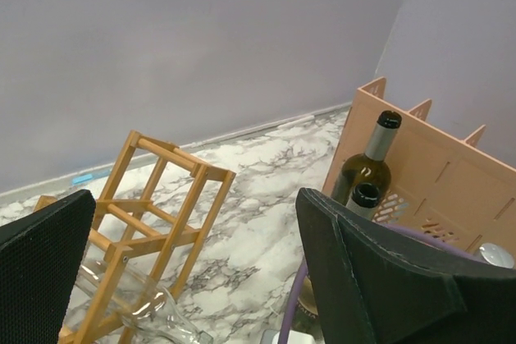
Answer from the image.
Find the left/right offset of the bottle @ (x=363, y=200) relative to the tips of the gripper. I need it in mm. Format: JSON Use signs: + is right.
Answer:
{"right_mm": 163}
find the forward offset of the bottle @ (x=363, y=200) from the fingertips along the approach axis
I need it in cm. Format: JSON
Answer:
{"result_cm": 11}
